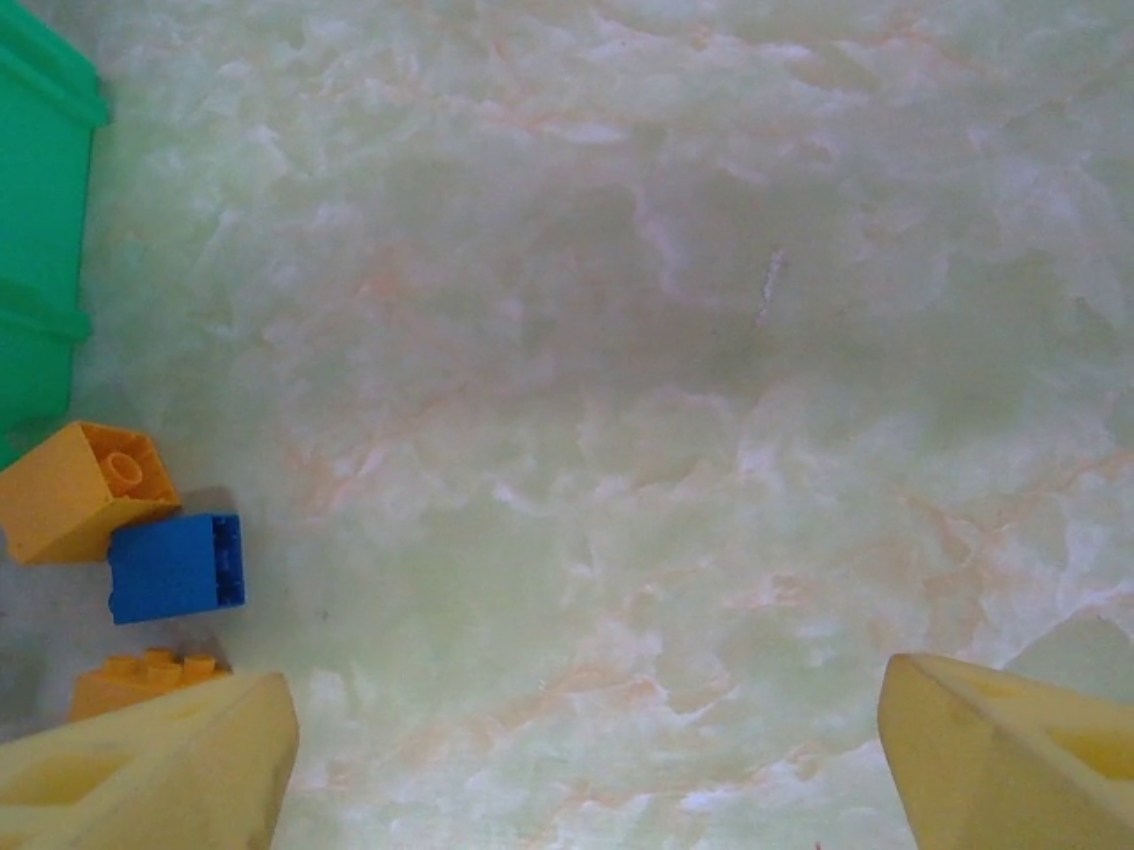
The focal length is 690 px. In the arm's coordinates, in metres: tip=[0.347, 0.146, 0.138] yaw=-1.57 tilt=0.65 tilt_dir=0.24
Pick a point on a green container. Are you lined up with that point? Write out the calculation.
Green container: at (54, 107)
Where the gripper would land if lowered straight down: (657, 620)
Offset right in the image ≈ -0.215 m
Offset up in the image ≈ 0.189 m
Image right, in the arm's axes = (cos(yaw), sin(yaw)) = (cos(-1.57), sin(-1.57)) = (0.001, -1.000)
Image up, in the arm's axes = (-sin(yaw), cos(yaw)) = (1.000, 0.001)
Move = offset right × image right + offset up × image up = -0.215 × (0.001, -1.000) + 0.189 × (1.000, 0.001) = (0.189, 0.215) m
Target = tip + move = (0.347, 0.146) + (0.189, 0.215) = (0.536, 0.361) m
Length of the move = √(0.189² + 0.215²) = 0.286 m
Lined up (within 0.02 m)? 0.286 ≥ 0.02, so no
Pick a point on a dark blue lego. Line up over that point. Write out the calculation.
Dark blue lego: at (174, 567)
Where the gripper would land if lowered straight down: (657, 620)
Offset right in the image ≈ -0.157 m
Offset up in the image ≈ 0.018 m
Image right, in the arm's axes = (cos(yaw), sin(yaw)) = (cos(-1.57), sin(-1.57)) = (0.001, -1.000)
Image up, in the arm's axes = (-sin(yaw), cos(yaw)) = (1.000, 0.001)
Move = offset right × image right + offset up × image up = -0.157 × (0.001, -1.000) + 0.018 × (1.000, 0.001) = (0.018, 0.157) m
Target = tip + move = (0.347, 0.146) + (0.018, 0.157) = (0.365, 0.303) m
Length of the move = √(0.018² + 0.157²) = 0.158 m
Lined up before the move (within 0.02 m)? 0.158 ≥ 0.02, so no
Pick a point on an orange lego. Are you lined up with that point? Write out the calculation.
Orange lego: at (96, 479)
Where the gripper would land if lowered straight down: (657, 620)
Offset right in the image ≈ -0.174 m
Offset up in the image ≈ 0.046 m
Image right, in the arm's axes = (cos(yaw), sin(yaw)) = (cos(-1.57), sin(-1.57)) = (0.001, -1.000)
Image up, in the arm's axes = (-sin(yaw), cos(yaw)) = (1.000, 0.001)
Move = offset right × image right + offset up × image up = -0.174 × (0.001, -1.000) + 0.046 × (1.000, 0.001) = (0.046, 0.174) m
Target = tip + move = (0.347, 0.146) + (0.046, 0.174) = (0.393, 0.320) m
Length of the move = √(0.046² + 0.174²) = 0.180 m
Lined up (within 0.02 m)? 0.180 ≥ 0.02, so no
